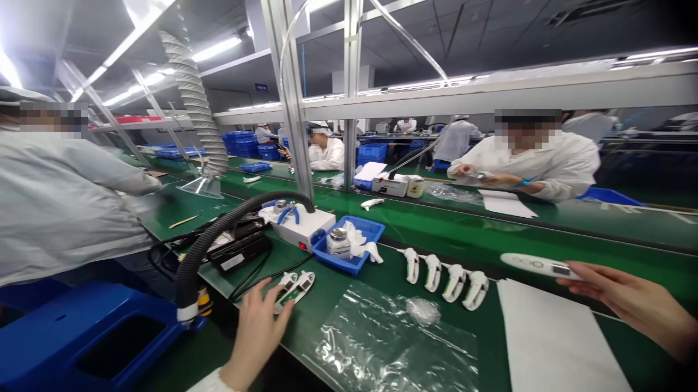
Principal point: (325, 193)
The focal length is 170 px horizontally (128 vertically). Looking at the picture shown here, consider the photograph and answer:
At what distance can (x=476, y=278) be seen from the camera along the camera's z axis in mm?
375

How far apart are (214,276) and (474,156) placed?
1.321 metres

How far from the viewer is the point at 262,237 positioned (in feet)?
1.648

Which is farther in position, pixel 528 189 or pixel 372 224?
pixel 528 189

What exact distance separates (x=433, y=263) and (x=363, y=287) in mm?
190

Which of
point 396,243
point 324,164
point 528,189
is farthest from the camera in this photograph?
point 324,164

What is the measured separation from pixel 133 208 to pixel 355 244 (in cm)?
114.6

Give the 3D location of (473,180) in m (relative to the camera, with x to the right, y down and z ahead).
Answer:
(0.853, -0.098, 0.980)

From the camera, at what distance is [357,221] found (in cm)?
56.3

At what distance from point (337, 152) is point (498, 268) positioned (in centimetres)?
112.9

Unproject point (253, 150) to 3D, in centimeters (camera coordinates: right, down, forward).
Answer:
(-230.3, -181.2, 541.8)

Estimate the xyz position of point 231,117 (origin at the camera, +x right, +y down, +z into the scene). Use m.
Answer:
(-0.347, -0.370, 0.623)

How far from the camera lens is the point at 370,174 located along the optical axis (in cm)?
103.1

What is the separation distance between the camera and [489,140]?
2.873ft

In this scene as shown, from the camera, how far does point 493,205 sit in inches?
28.72

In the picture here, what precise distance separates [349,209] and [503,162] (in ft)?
2.651

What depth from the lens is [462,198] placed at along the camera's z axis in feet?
2.629

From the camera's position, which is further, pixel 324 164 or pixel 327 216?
pixel 324 164

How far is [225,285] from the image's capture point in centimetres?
42.4

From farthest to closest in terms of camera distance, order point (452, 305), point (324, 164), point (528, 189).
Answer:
point (324, 164)
point (528, 189)
point (452, 305)

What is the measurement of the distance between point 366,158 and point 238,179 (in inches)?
105.22

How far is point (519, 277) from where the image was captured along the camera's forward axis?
37.8 cm
